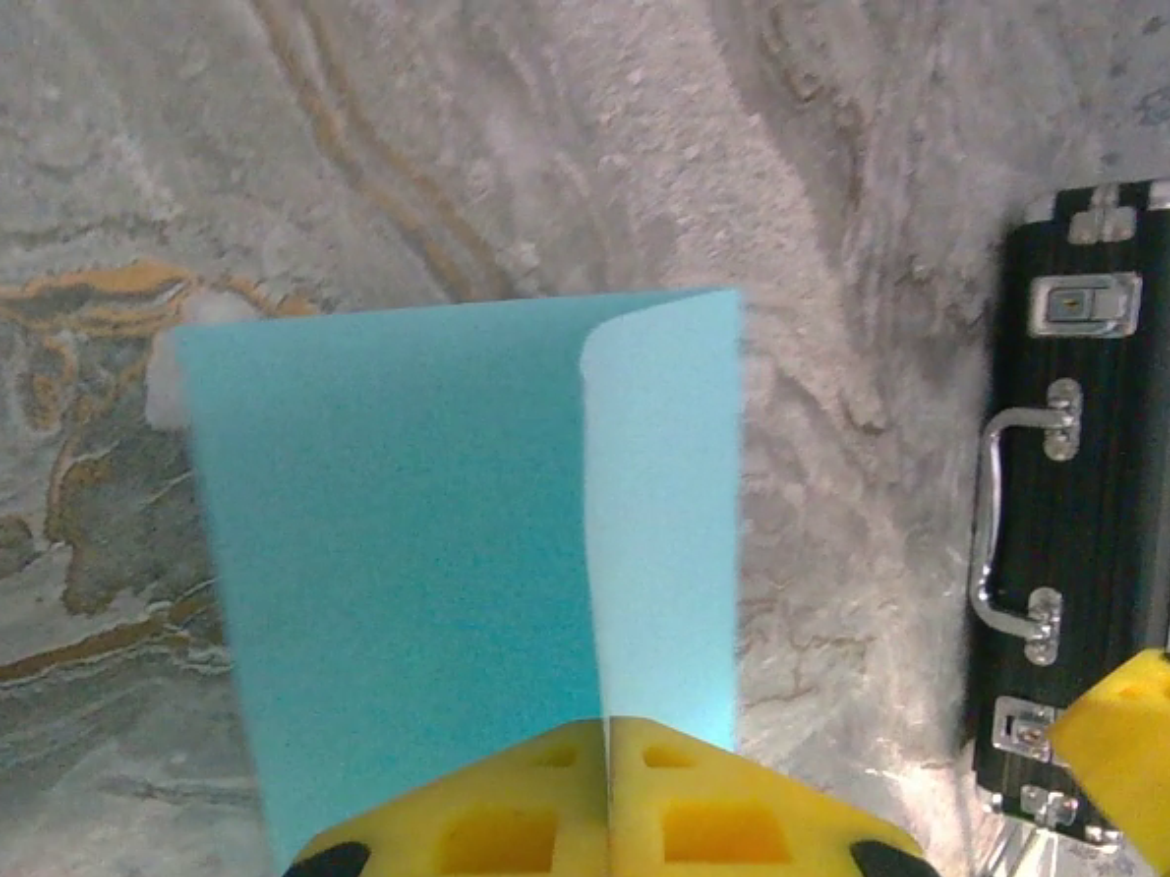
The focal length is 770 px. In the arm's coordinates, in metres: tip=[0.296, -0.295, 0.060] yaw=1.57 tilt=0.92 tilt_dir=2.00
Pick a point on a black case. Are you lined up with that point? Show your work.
Black case: at (1106, 270)
Spot straight below the gripper: (407, 683)
Offset right in the image ≈ 0.325 m
Offset up in the image ≈ 0.094 m
Image right, in the arm's axes = (cos(yaw), sin(yaw)) = (cos(1.57), sin(1.57)) = (0.001, 1.000)
Image up, in the arm's axes = (-sin(yaw), cos(yaw)) = (-1.000, 0.001)
Move = offset right × image right + offset up × image up = 0.325 × (0.001, 1.000) + 0.094 × (-1.000, 0.001) = (-0.094, 0.325) m
Goal = tip + move = (0.296, -0.295) + (-0.094, 0.325) = (0.202, 0.030) m
Distance to move = √((-0.094)² + 0.325²) = 0.338 m
Lined up (within 0.02 m)? 0.338 ≥ 0.02, so no
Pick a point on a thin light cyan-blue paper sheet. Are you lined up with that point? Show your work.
Thin light cyan-blue paper sheet: at (472, 502)
Spot straight below the gripper: (407, 683)
Offset right in the image ≈ 0.011 m
Offset up in the image ≈ 0.027 m
Image right, in the arm's axes = (cos(yaw), sin(yaw)) = (cos(1.57), sin(1.57)) = (0.001, 1.000)
Image up, in the arm's axes = (-sin(yaw), cos(yaw)) = (-1.000, 0.001)
Move = offset right × image right + offset up × image up = 0.011 × (0.001, 1.000) + 0.027 × (-1.000, 0.001) = (-0.027, 0.011) m
Goal = tip + move = (0.296, -0.295) + (-0.027, 0.011) = (0.269, -0.284) m
Distance to move = √((-0.027)² + 0.011²) = 0.029 m
Lined up (within 0.02 m)? 0.029 ≥ 0.02, so no
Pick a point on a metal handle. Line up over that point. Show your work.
Metal handle: at (1058, 421)
Spot straight below the gripper: (407, 683)
Offset right in the image ≈ 0.316 m
Offset up in the image ≈ 0.030 m
Image right, in the arm's axes = (cos(yaw), sin(yaw)) = (cos(1.57), sin(1.57)) = (0.001, 1.000)
Image up, in the arm's axes = (-sin(yaw), cos(yaw)) = (-1.000, 0.001)
Move = offset right × image right + offset up × image up = 0.316 × (0.001, 1.000) + 0.030 × (-1.000, 0.001) = (-0.030, 0.316) m
Goal = tip + move = (0.296, -0.295) + (-0.030, 0.316) = (0.266, 0.021) m
Distance to move = √((-0.030)² + 0.316²) = 0.317 m
Already lined up (within 0.02 m)? 0.317 ≥ 0.02, so no
